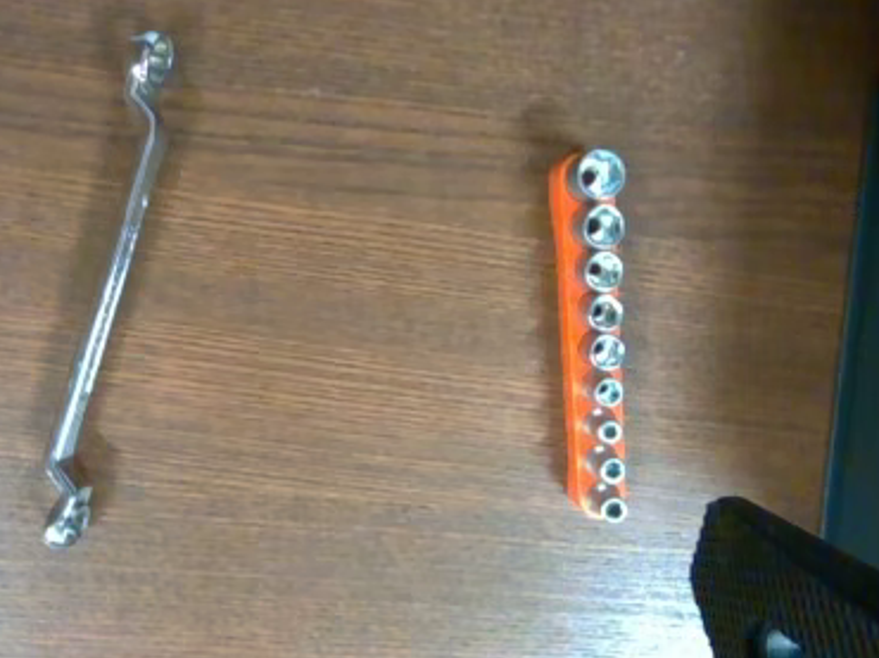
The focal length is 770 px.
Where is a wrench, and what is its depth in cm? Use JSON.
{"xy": [157, 53], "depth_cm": 24.3}
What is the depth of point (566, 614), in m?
0.267
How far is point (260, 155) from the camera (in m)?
0.253
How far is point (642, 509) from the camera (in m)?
0.268
